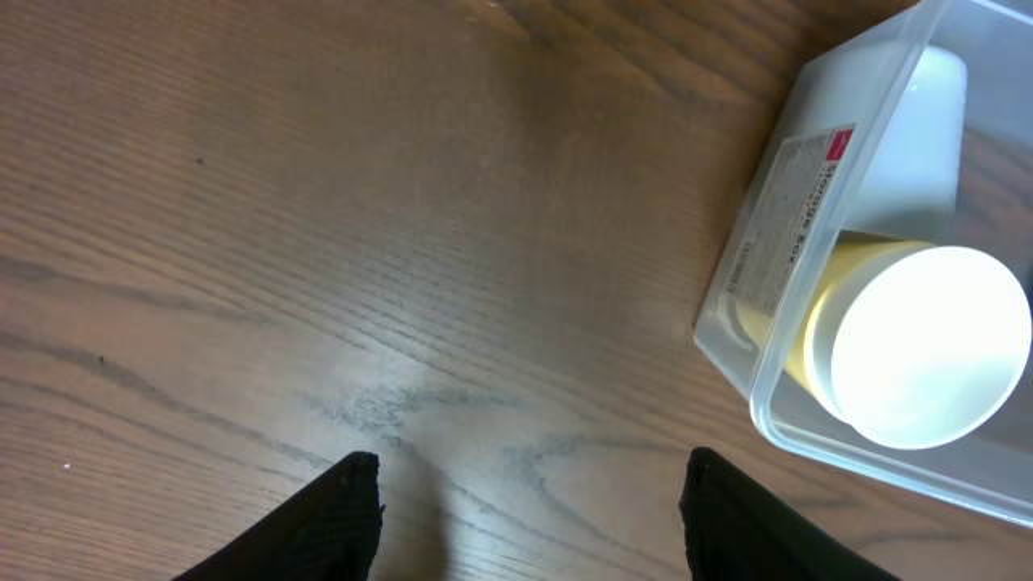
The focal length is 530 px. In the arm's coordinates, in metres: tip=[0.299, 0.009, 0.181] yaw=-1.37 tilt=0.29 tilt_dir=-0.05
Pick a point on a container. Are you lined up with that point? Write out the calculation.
Container: pixel (974, 473)
Going straight down, the gripper lands at: (492, 290)
Offset right in the picture ≈ 0.209 m
Offset up in the picture ≈ -0.066 m
Picture right, in the arm's axes = (cos(yaw), sin(yaw)) = (cos(-1.37), sin(-1.37)) = (0.199, -0.980)
Picture up, in the arm's axes = (-sin(yaw), cos(yaw)) = (0.980, 0.199)
Move = offset right × picture right + offset up × picture up = 0.209 × (0.199, -0.980) + (-0.066) × (0.980, 0.199) = (-0.023, -0.218) m
New position = tip + move = (0.299, 0.009) + (-0.023, -0.218) = (0.276, -0.209) m
Distance to move = √((-0.023)² + (-0.218)²) = 0.219 m
Lined up (within 0.02 m)? 0.219 ≥ 0.02, so no
